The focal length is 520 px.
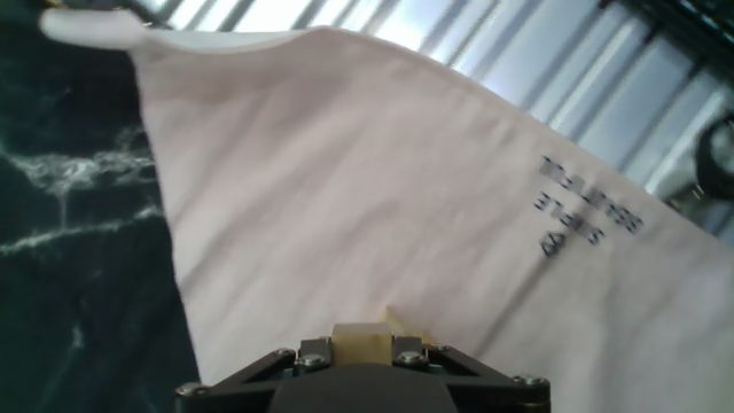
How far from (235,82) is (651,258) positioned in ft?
1.013

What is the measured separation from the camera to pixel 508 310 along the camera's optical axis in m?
0.357

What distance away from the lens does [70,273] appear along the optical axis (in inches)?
14.05

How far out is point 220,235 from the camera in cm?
35.6

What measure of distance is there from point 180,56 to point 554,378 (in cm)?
33.7

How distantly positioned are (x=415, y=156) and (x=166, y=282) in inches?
7.55

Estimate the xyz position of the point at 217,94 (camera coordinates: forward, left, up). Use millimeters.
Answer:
(355, 105, 73)

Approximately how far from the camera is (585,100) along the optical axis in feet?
1.177

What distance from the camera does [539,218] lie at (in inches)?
13.96

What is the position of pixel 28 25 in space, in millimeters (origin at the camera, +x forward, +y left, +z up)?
(356, 235, 121)

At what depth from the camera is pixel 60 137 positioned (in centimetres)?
35.6

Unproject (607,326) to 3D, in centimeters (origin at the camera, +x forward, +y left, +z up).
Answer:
(35.7, -16.3, -8.6)

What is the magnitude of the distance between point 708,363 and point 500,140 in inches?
8.27

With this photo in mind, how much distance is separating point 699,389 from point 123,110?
0.440m

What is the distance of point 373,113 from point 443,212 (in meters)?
0.084

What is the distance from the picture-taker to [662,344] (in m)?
0.358

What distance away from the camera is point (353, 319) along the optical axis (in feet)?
1.173

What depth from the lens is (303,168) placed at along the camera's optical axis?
14.01 inches
